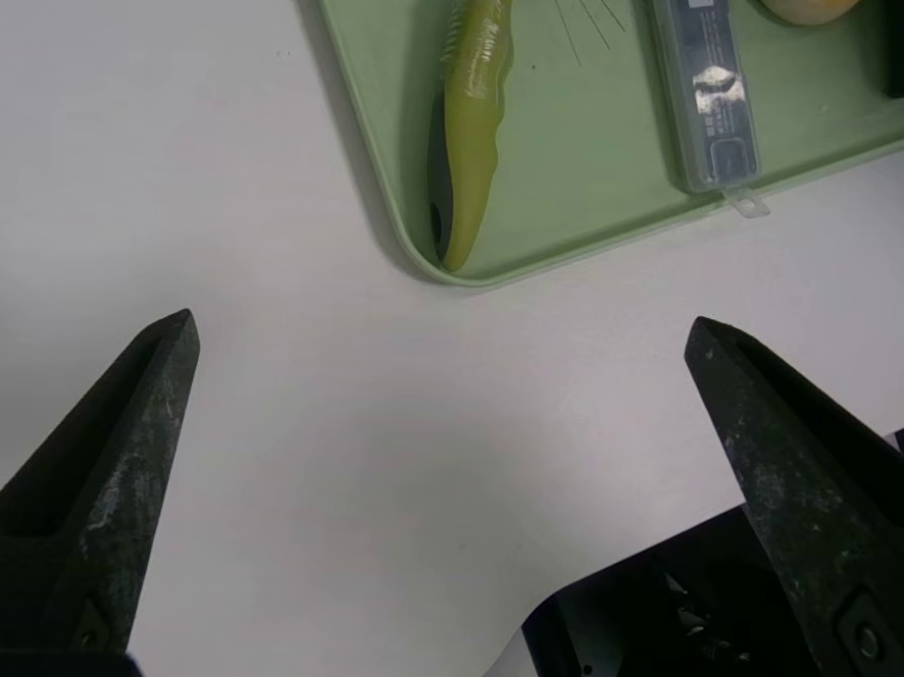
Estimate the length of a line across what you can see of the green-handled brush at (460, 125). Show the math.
Actual span ≈ 2.6 cm
Edge pixels: (432, 122), (496, 130)
Apparent span = sqrt((496 - 432)^2 + (130 - 122)^2) = 64 px
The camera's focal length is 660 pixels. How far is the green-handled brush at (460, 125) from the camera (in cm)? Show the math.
Distance = focal length * actual span / apparent span = 660 * 2.6 / 64 = 26.8 cm
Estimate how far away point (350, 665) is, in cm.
27.9
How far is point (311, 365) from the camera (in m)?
0.276
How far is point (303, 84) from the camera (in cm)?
27.5
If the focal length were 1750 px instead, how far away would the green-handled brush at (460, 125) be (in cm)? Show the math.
Distance = focal length * actual span / apparent span = 1750 * 2.6 / 64 = 71.1 cm
